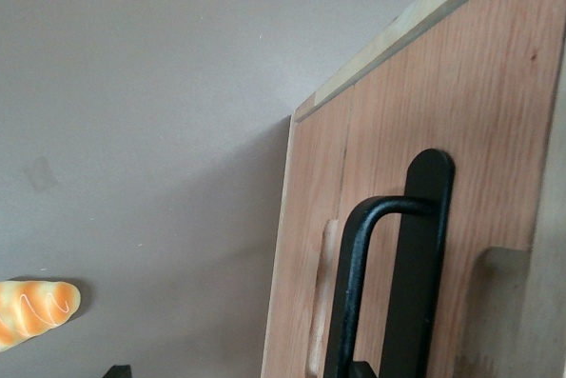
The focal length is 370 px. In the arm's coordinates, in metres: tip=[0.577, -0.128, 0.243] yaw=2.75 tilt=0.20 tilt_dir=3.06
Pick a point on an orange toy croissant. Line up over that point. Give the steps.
Orange toy croissant: at (7, 313)
Going straight down, the gripper lands at: (212, 260)
Error right in the picture ≈ -0.186 m
Error up in the picture ≈ -0.034 m
Picture right, in the arm's axes = (cos(yaw), sin(yaw)) = (cos(2.75), sin(2.75)) = (-0.924, 0.382)
Picture up, in the arm's axes = (-sin(yaw), cos(yaw)) = (-0.382, -0.924)
Move = error right × picture right + error up × picture up = -0.186 × (-0.924, 0.382) + (-0.034) × (-0.382, -0.924) = (0.185, -0.040) m
Goal = tip + move = (0.577, -0.128) + (0.185, -0.040) = (0.762, -0.168) m
Length of the move = √(0.185² + (-0.040)²) = 0.189 m
Lined up to begin with (within 0.02 m)? 0.189 ≥ 0.02, so no
